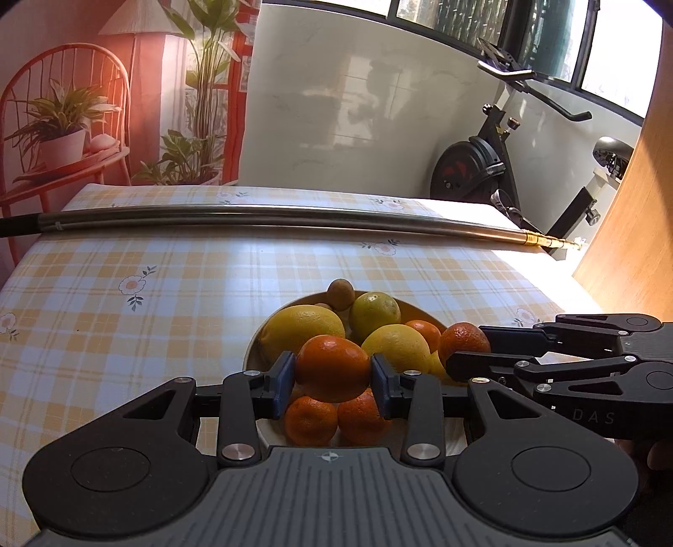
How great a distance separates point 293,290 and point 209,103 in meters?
0.934

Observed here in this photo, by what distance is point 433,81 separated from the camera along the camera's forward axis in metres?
1.283

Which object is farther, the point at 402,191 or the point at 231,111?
the point at 402,191

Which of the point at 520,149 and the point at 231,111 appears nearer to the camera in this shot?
the point at 231,111

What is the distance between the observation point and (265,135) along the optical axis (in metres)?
1.320

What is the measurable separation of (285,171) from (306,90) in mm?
420

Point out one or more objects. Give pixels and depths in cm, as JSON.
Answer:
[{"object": "printed backdrop", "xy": [126, 84], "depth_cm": 60.5}, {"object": "worktop", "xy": [126, 303], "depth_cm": 26.7}, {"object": "small brown fruit", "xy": [341, 293], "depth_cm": 27.8}, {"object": "long metal pole", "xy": [253, 219], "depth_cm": 40.2}, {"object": "large lemon", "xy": [301, 328], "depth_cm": 22.0}, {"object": "exercise bike", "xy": [484, 164], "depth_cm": 116.2}]

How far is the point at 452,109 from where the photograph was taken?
4.559 feet

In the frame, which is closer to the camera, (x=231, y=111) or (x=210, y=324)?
(x=210, y=324)

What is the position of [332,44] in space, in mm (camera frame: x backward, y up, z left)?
(-1100, 1067, -9)

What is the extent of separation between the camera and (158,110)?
0.751 metres

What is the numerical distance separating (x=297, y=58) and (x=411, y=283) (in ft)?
4.120

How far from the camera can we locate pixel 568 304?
41.9 cm

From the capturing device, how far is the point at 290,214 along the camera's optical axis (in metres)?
0.415

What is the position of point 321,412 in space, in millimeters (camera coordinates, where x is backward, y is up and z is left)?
(-189, -82, 6)

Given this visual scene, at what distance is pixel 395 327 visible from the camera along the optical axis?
0.233 metres

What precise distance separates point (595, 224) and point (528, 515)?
3.525ft

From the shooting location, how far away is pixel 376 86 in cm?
127.4
